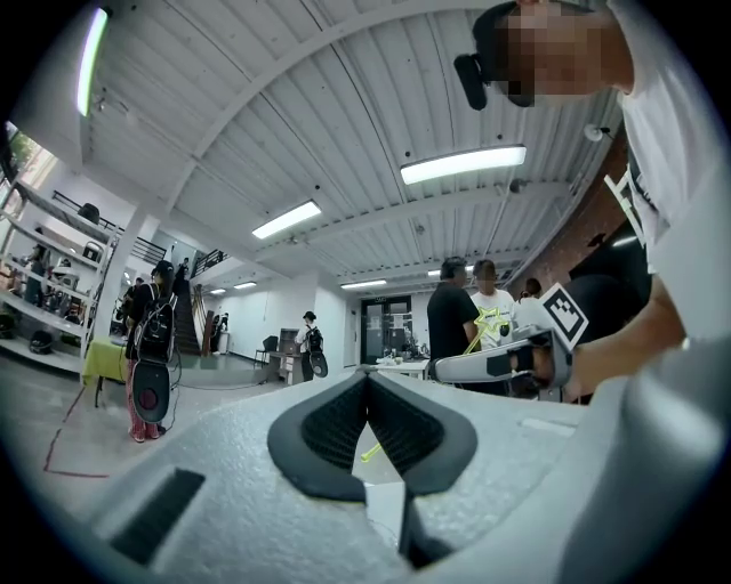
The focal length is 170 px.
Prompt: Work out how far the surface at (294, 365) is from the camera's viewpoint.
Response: That's 330.1 cm.

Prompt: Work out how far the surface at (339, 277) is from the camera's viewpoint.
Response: That's 489.5 cm.

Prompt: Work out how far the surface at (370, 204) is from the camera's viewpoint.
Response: That's 237.7 cm.

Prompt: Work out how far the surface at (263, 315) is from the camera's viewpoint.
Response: That's 453.2 cm.

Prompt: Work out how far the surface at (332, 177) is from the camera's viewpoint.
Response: That's 191.4 cm.

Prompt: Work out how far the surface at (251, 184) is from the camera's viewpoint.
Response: That's 186.2 cm.

